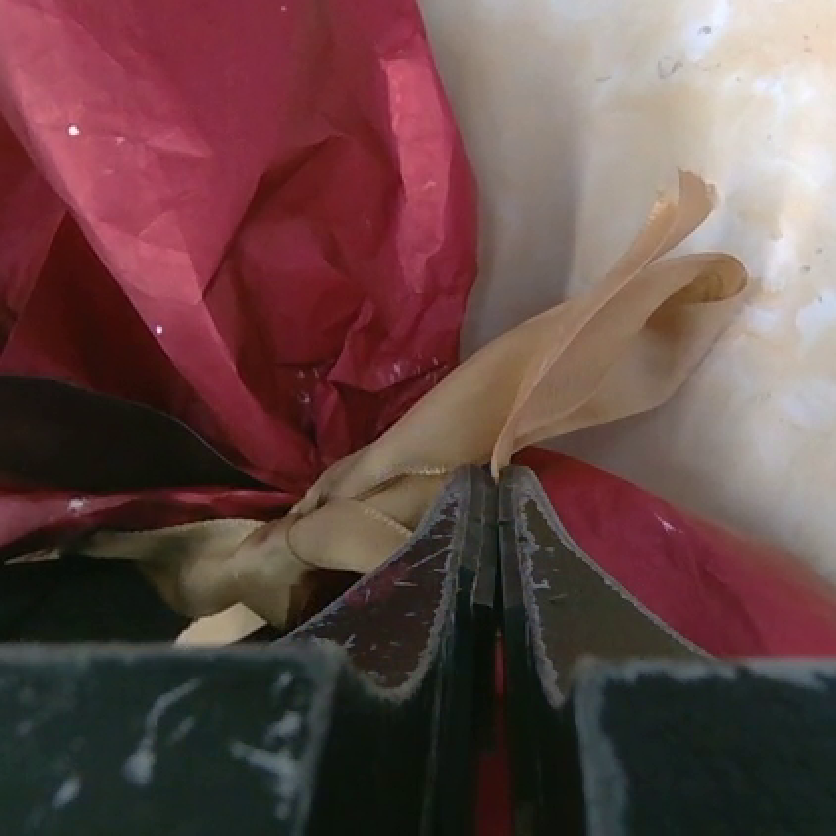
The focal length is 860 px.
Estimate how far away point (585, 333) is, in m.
0.17
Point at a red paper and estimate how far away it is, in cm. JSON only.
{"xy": [137, 207], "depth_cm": 15.6}
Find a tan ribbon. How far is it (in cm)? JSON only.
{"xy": [603, 355], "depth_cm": 18.0}
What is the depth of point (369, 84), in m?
0.19
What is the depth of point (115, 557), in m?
0.18
